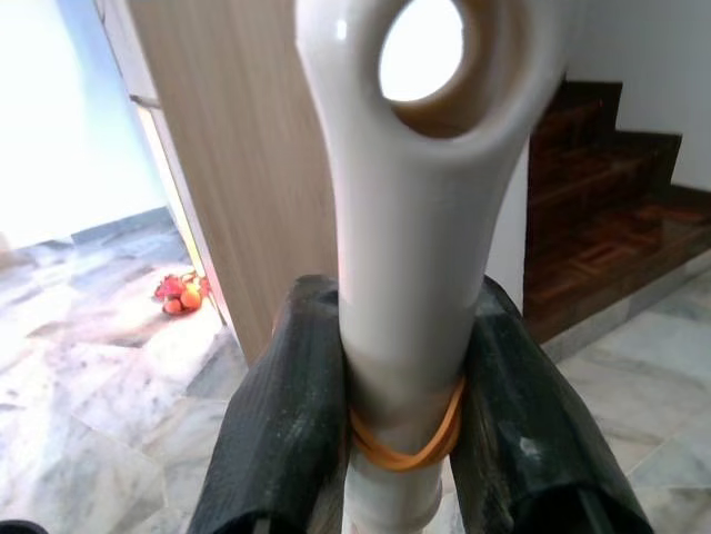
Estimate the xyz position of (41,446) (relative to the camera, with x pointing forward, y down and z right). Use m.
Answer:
(1.237, 0.499, -0.872)

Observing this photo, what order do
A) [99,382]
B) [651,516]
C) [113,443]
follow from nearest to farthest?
[651,516]
[113,443]
[99,382]

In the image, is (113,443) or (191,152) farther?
(113,443)

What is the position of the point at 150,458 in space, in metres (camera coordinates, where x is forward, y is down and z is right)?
(1.137, 0.490, -0.529)

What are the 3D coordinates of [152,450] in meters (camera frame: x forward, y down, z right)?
(1.162, 0.478, -0.534)

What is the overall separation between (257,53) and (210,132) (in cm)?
20.3

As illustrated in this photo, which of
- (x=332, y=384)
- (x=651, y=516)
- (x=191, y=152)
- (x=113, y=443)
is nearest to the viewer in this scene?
(x=332, y=384)

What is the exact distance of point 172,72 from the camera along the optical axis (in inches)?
37.56

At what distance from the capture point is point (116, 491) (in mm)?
1069

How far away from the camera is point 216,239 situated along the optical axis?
1.12 meters

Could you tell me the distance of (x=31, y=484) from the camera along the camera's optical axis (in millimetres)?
1128

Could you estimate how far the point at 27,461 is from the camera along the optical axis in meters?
1.20

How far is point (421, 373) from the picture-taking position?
0.06m

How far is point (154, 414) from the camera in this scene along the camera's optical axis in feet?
4.19

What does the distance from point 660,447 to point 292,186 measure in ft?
3.32

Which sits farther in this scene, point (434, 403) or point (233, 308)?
point (233, 308)

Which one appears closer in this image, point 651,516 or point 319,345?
point 319,345

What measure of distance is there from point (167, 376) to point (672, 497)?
132.7 centimetres

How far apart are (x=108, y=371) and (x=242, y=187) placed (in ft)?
2.85

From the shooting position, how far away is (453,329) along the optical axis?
0.204ft

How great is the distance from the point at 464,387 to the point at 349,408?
0.02 meters

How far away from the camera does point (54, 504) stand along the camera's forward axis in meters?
1.06
